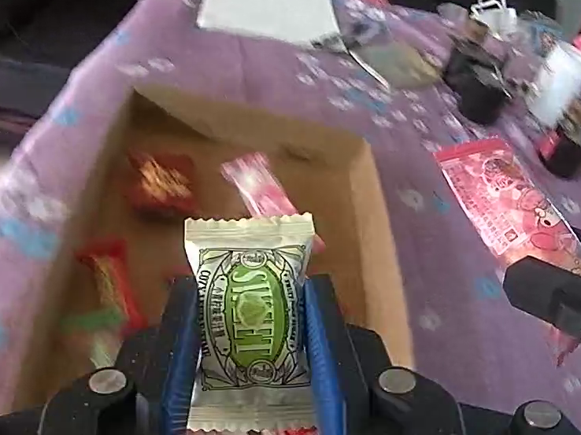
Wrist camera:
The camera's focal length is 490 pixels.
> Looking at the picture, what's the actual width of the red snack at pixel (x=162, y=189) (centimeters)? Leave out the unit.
4.5
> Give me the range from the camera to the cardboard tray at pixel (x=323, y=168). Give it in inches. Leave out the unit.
16.5
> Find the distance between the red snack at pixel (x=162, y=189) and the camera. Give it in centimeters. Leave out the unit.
33.4
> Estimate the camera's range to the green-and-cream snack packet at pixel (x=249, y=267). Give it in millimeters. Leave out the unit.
116
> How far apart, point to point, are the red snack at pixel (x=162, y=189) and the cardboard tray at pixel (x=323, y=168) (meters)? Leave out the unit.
0.152
